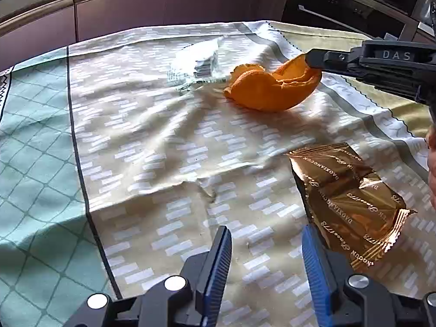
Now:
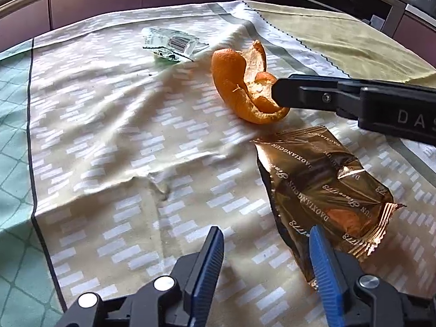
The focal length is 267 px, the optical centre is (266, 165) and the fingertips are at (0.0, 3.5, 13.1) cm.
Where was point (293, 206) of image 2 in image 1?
[324, 210]
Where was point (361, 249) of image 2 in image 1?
[379, 248]
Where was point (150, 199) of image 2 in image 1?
[199, 201]
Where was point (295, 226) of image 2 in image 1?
[326, 226]
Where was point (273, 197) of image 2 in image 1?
[307, 202]
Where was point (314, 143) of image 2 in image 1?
[338, 158]
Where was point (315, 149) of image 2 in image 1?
[340, 163]
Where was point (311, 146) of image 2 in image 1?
[336, 159]
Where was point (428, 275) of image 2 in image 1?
[435, 275]
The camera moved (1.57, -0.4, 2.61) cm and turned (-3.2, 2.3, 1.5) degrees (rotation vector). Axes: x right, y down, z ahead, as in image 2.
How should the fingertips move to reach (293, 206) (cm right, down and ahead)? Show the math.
In image 1: (324, 210)
Lens distortion: small
With the camera's turn undone = (324, 210) rotated by (3.2, -2.3, -1.5) degrees = (313, 193)
Disparity in x = 313 - 293 = 20 px
Pixels from centre = 313 - 266 = 47 px
Depth = (focal length * move right - pixels from centre * move ahead) / disparity = (267 * 1.57 - 47 * 2.61) / 20 = (419.19 - 122.67) / 20 = 296.52 / 20 = 14.8 cm
Right of the camera = (x - centre x) * depth / focal length = (293 - 266) * 14.8 / 267 = 1.5 cm
Down from the camera = (y - centre y) * depth / focal length = (206 - 165) * 14.8 / 267 = 2.3 cm
Offset = (right, down, depth) - fingertips = (1.5, 2.3, 14.8) - (0.0, 3.5, 13.1) = (1.5, -1.2, 1.7) cm
Would closing now pinch that exact spot? no
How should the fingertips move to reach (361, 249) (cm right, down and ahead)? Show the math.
In image 1: (379, 248)
Lens distortion: too large to triangulate
Depth: about 13.4 cm
Right of the camera: about 5.2 cm
Down from the camera: about 4.6 cm
Offset = (right, down, depth) - fingertips = (5.2, 4.6, 13.4) - (0.0, 3.5, 13.1) = (5.2, 1.1, 0.3) cm
Would closing now pinch that exact spot? no
